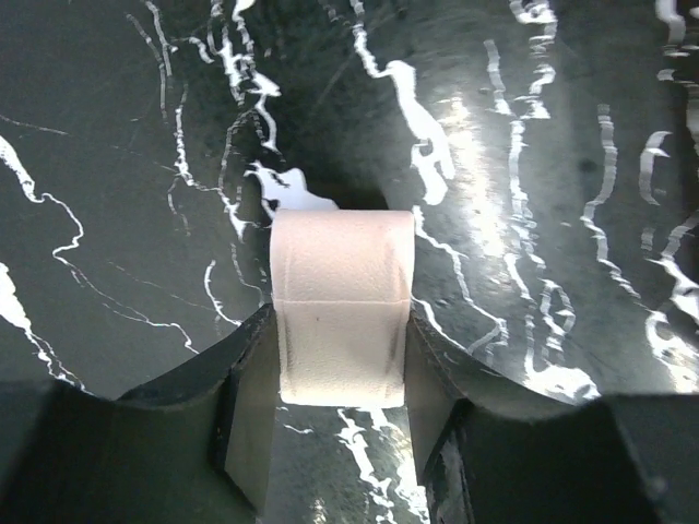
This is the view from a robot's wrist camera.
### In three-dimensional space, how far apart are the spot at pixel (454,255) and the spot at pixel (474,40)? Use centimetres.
7.8 centimeters

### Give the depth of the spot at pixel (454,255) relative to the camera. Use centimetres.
17.1 centimeters

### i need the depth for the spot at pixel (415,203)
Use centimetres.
16.3 centimeters

